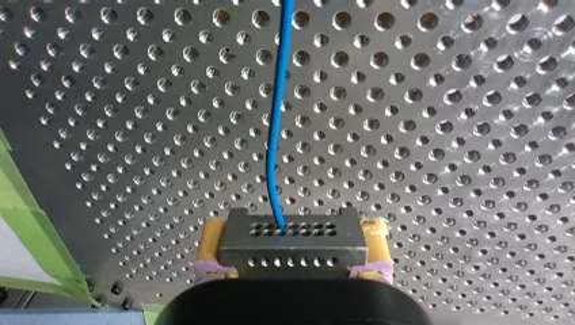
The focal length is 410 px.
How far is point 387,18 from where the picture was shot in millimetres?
195

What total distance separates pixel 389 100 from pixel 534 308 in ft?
0.791

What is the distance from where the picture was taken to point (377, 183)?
27.1 centimetres

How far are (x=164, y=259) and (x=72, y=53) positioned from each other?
194 mm

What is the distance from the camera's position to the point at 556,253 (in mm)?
289

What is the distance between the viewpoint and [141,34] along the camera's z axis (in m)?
0.216

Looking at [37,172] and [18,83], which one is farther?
[37,172]

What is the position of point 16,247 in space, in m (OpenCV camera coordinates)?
(-0.254, 0.068, 0.382)

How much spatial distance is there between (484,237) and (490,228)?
0.034ft

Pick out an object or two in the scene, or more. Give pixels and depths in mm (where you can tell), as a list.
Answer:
- blue cable (275, 136)
- tabletop (440, 136): 235 mm
- connector (294, 240)

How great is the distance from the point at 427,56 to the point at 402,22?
2.3 cm

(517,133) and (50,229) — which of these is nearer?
(517,133)

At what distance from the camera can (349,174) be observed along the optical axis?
26.4 centimetres

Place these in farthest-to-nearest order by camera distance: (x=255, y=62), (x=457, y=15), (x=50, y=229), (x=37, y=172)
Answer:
(x=50, y=229) > (x=37, y=172) > (x=255, y=62) > (x=457, y=15)

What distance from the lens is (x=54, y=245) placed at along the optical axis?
0.370 m

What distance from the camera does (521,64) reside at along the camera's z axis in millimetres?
200

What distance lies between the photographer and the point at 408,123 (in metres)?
0.234

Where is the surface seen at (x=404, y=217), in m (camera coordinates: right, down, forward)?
(0.081, 0.030, 0.285)
